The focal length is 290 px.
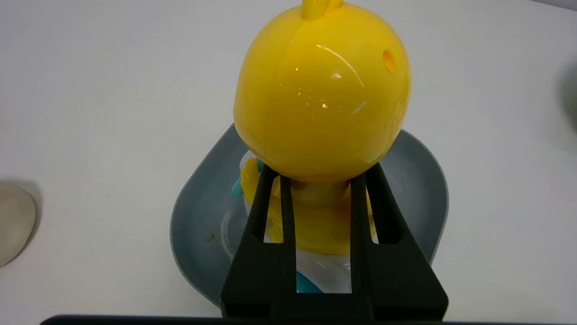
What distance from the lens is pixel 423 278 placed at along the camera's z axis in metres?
0.069

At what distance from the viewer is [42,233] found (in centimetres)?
18.9

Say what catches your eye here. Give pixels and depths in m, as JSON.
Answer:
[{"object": "duck", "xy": [321, 90], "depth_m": 0.077}, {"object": "dish", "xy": [198, 217], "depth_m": 0.173}]

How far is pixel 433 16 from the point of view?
0.259m

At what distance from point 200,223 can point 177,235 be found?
16 millimetres

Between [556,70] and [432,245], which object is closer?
[432,245]

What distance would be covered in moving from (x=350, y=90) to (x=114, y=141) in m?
0.205

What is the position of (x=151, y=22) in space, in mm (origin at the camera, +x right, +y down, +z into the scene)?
(-137, -139, 284)

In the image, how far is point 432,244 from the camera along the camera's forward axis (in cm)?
15.1

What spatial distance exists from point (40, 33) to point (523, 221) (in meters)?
0.435

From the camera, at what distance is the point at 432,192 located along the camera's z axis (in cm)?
16.6

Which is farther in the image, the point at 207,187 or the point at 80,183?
the point at 80,183

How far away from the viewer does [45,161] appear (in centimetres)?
21.5

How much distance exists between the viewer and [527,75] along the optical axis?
0.728 ft

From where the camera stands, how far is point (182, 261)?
0.491 ft

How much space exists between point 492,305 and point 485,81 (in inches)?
6.28

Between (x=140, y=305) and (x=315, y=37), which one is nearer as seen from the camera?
(x=315, y=37)

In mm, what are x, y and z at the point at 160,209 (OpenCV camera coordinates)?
(-85, 30, 191)
